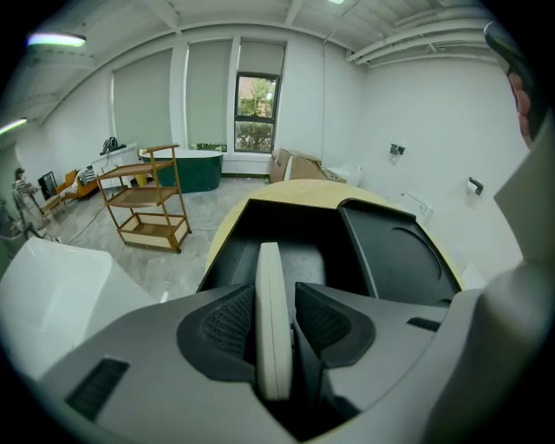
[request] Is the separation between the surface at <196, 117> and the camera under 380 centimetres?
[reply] Yes
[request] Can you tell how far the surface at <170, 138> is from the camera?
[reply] 204 centimetres.
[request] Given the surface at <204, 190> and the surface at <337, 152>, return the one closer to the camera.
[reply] The surface at <204, 190>, by the look of it.
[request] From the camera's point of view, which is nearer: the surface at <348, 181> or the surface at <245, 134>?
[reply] That would be the surface at <348, 181>.
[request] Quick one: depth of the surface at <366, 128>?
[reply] It's about 208 centimetres away.
